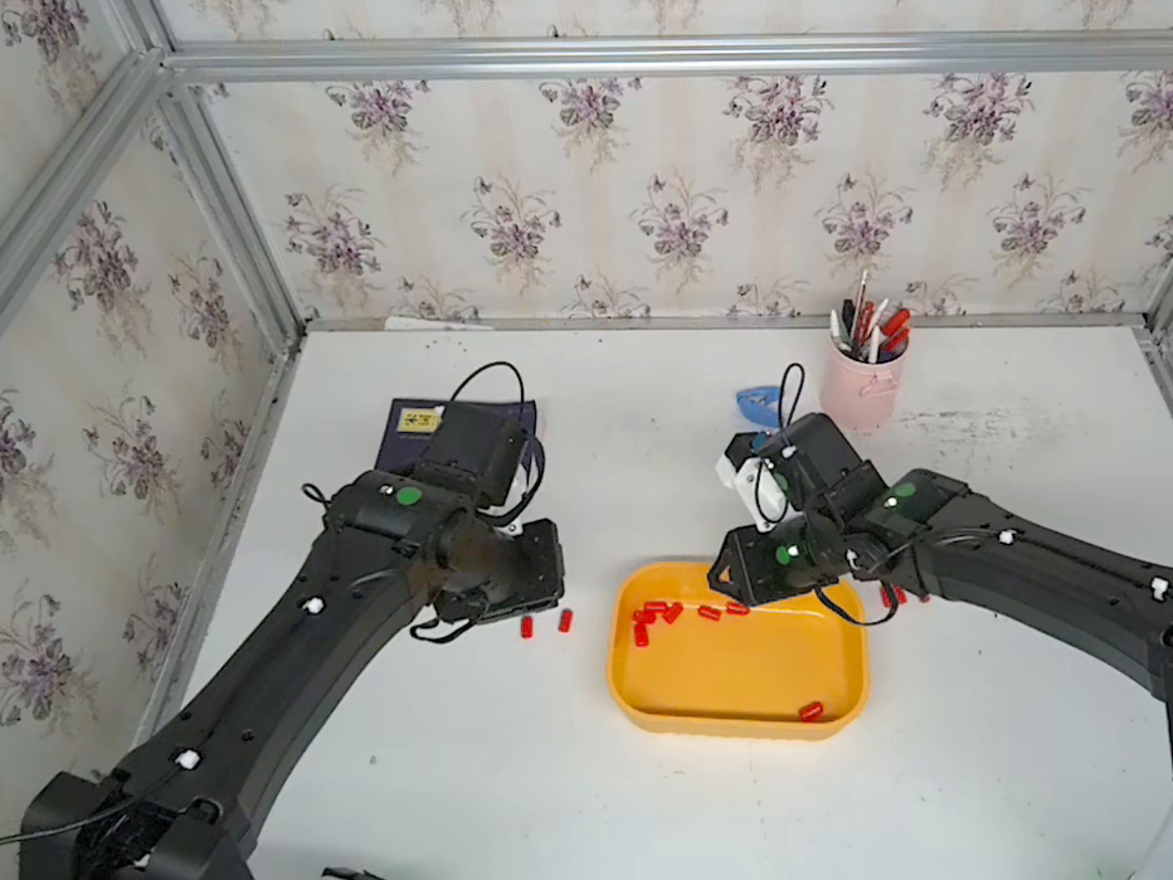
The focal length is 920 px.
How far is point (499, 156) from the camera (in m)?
1.081
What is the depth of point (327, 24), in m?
0.953
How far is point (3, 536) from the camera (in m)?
0.769
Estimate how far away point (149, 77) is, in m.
0.908
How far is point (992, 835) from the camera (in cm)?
84.2
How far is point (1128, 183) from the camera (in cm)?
111.4
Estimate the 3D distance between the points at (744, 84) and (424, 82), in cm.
35.2
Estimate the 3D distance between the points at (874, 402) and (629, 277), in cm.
36.7
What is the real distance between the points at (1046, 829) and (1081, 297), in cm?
72.1
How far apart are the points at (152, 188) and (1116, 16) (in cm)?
104.8
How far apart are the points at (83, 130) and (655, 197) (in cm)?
58.9
